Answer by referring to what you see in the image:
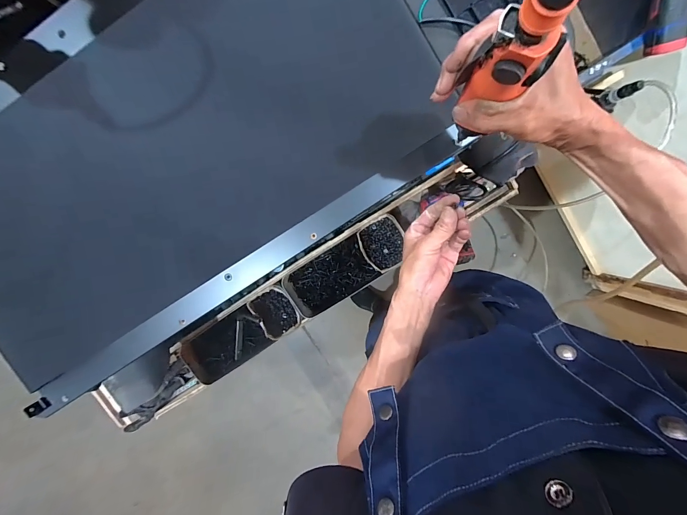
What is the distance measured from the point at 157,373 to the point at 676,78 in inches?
47.35

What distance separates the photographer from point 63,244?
495 mm

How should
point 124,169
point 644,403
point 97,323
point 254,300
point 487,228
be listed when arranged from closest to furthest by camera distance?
1. point 644,403
2. point 97,323
3. point 124,169
4. point 254,300
5. point 487,228

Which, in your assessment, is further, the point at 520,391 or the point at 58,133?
the point at 58,133

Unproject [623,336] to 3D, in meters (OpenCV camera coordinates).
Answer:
(1.098, 0.309, 1.247)

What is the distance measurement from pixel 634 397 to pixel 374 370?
27.6cm

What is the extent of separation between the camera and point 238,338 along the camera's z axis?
32.05 inches

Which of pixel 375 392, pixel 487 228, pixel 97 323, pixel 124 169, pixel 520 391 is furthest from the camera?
pixel 487 228

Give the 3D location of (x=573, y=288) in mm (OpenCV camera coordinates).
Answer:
(995, 136, 1373)

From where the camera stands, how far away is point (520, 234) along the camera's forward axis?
136.1 cm

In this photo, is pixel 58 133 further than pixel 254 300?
No

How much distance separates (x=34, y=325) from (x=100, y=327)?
0.278 feet

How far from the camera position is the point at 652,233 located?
1.015ft

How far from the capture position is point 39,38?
47.1cm

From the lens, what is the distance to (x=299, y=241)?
0.504 m

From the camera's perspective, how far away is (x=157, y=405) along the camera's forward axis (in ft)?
2.816

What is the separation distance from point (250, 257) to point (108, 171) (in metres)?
0.340

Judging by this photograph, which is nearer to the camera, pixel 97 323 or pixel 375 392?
pixel 375 392

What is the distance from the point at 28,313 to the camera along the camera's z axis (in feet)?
1.575

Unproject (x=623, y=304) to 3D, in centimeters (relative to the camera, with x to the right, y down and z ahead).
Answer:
(106.0, 18.0, 120.5)

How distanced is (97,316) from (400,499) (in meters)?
0.563

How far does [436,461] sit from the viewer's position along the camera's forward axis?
0.827 feet

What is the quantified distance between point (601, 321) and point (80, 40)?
177.2 cm
